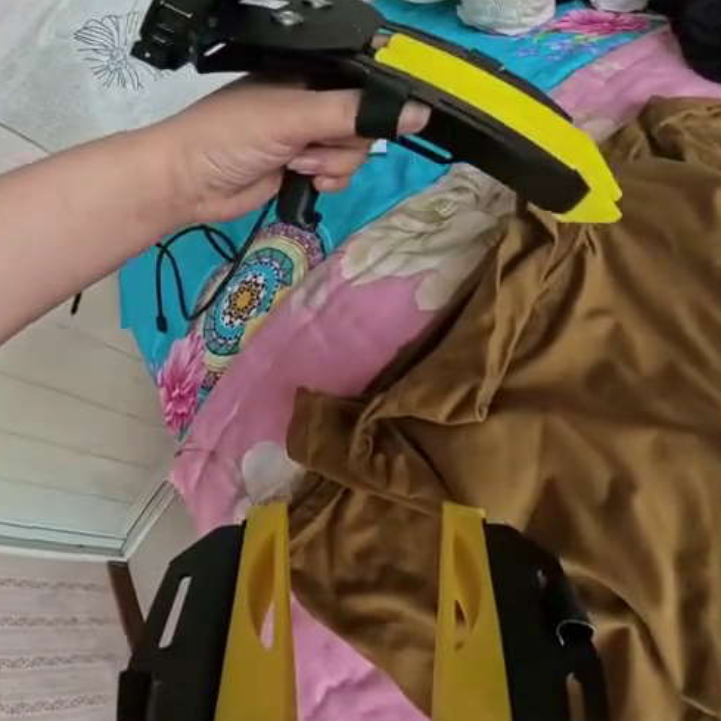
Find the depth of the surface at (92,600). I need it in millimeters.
approximately 1120 mm
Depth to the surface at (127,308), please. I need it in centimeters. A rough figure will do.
approximately 67 cm
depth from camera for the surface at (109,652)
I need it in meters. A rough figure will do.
approximately 1.00 m
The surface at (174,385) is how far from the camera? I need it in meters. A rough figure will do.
approximately 0.47 m
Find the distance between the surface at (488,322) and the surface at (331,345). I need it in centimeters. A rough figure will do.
approximately 12 cm
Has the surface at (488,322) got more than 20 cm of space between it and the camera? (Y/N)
Y
